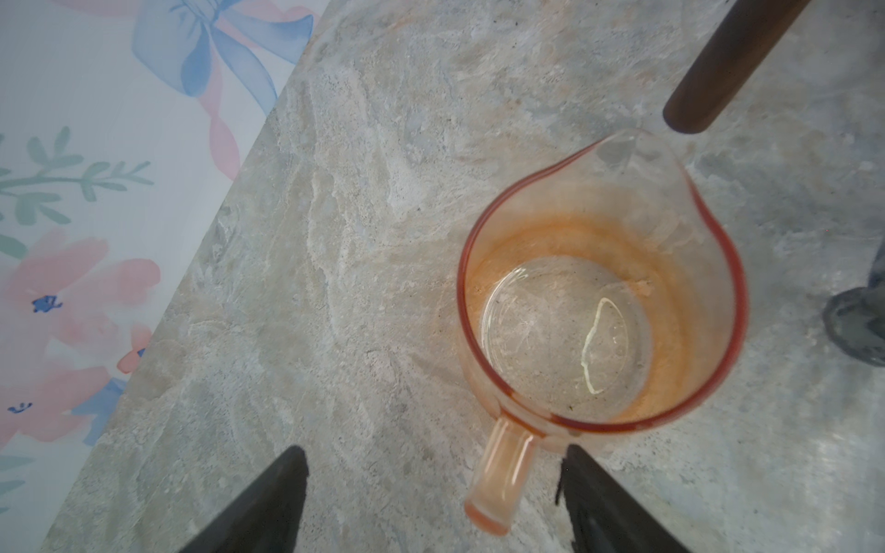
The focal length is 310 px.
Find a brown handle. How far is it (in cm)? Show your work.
Location: (757, 21)
Opposite edges: (710, 39), (751, 73)
Size in the image = sqrt((751 - 710)^2 + (73 - 39)^2) = 53 px
True size ≈ 2.1 cm
Distance = focal length * true size / size in the image = 310 * 2.1 / 53 = 12.3 cm
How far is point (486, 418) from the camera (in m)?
0.165
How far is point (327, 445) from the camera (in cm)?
18.5
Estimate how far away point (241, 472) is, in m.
0.195
